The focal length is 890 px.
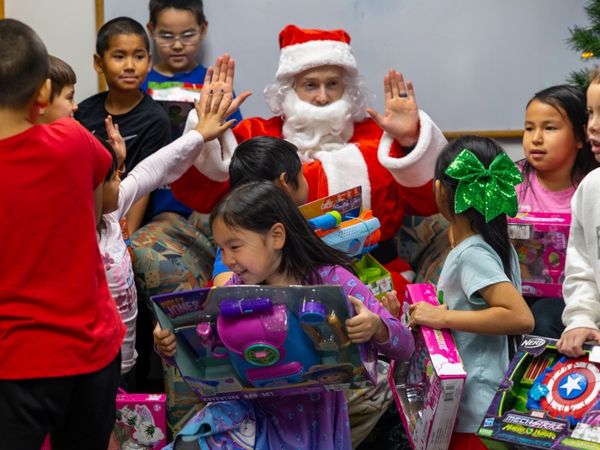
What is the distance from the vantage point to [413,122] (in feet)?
10.5

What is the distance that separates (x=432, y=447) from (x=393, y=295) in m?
0.51

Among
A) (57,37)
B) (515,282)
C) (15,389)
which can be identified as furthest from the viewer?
(57,37)

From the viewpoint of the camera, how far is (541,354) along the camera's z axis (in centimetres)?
208

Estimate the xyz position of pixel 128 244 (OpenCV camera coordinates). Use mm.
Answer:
(-574, 65, 2975)

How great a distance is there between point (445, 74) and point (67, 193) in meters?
2.46

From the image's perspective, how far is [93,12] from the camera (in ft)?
12.9

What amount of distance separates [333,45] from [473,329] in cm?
157

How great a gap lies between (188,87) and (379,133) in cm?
87

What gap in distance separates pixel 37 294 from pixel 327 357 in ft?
2.19

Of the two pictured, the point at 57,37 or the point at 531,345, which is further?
the point at 57,37

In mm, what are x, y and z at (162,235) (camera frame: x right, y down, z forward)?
(-510, 38, 3304)

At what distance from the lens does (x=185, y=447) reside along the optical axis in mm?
2129

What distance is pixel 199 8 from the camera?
12.4ft

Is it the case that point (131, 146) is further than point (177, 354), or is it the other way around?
point (131, 146)

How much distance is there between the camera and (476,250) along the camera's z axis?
7.37 ft

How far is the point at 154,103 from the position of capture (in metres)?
3.56

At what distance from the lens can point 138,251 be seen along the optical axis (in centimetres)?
316

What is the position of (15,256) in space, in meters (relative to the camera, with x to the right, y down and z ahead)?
(-0.57, 0.06, 1.78)

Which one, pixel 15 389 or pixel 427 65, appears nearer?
pixel 15 389

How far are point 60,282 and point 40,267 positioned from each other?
0.16 feet

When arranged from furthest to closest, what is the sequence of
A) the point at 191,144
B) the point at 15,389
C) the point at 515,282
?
the point at 191,144 → the point at 515,282 → the point at 15,389

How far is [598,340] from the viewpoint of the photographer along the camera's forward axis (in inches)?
80.6
